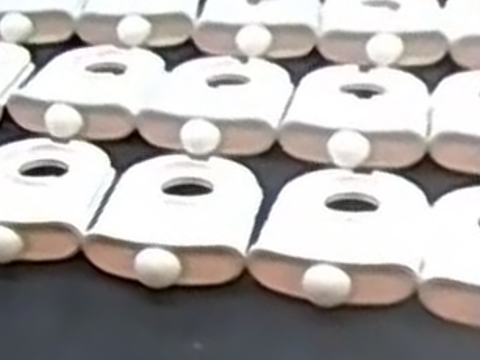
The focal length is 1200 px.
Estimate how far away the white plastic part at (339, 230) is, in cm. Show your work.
Opposite edges: (251, 247), (424, 247)
Actual size ~ 6.5 cm
Size in the image = 424 - 251 = 173 px
Depth = focal length * actual size / size in the image = 1200 * 6.5 / 173 = 45.1 cm
